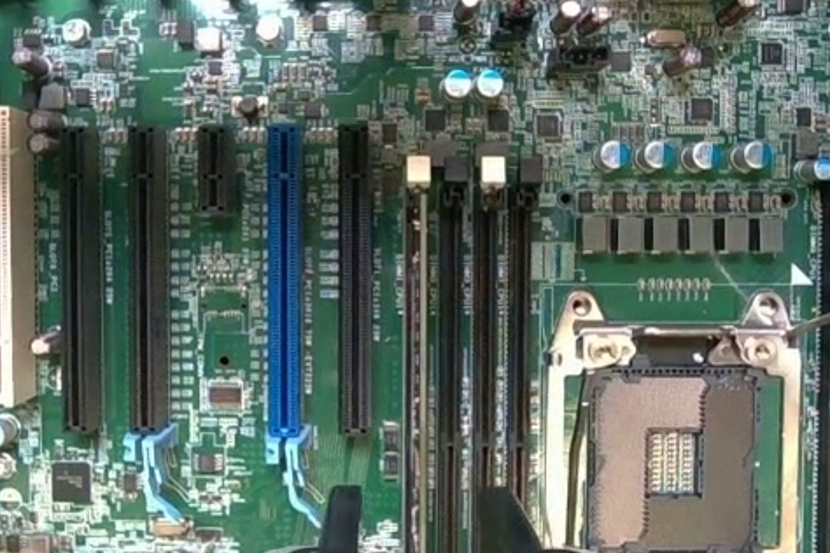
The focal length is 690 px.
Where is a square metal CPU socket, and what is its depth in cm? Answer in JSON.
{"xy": [671, 429], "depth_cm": 20.6}
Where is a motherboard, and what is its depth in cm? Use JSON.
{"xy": [282, 249], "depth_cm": 19.9}
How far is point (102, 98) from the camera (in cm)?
20.8
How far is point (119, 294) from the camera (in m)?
0.209
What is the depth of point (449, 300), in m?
0.207
